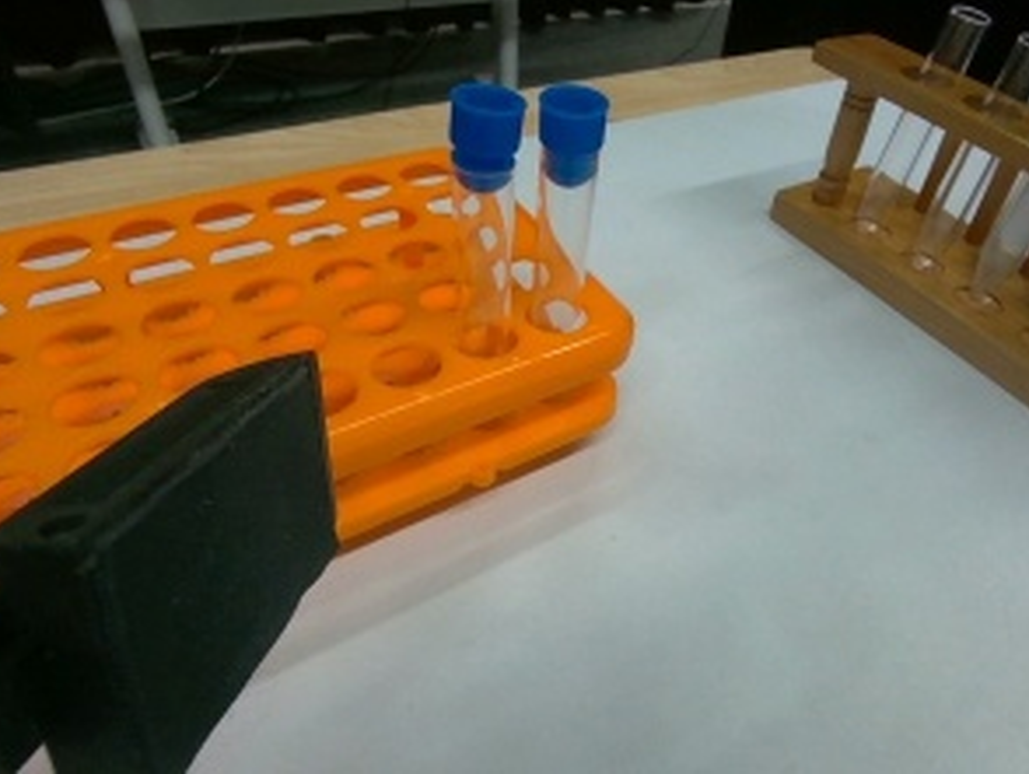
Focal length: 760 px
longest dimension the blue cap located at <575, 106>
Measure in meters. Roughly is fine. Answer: It's 0.02 meters long.
